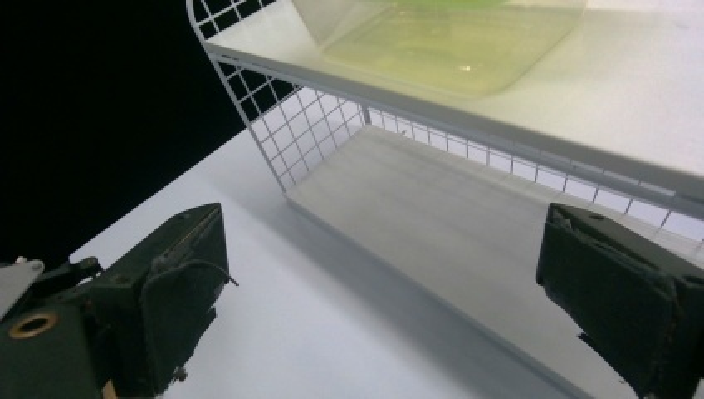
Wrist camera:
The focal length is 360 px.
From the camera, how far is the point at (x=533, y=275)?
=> The depth is 28.6 centimetres.
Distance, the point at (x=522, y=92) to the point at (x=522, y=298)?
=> About 18.6 centimetres apart.
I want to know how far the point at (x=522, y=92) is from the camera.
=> 14.8 centimetres from the camera.
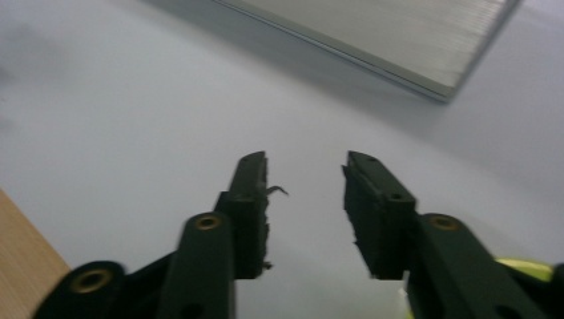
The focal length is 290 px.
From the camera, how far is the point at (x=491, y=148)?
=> The depth is 19.8 centimetres.
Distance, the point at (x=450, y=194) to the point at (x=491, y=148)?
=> About 4.9 centimetres apart.
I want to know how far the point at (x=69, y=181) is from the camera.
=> 21.0 centimetres from the camera.
